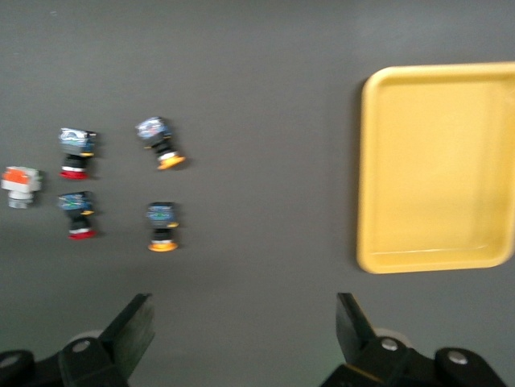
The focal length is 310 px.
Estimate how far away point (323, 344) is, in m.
0.593
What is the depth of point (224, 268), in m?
0.554
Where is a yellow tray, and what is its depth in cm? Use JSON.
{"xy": [437, 172], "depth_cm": 52.0}
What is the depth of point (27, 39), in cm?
46.5
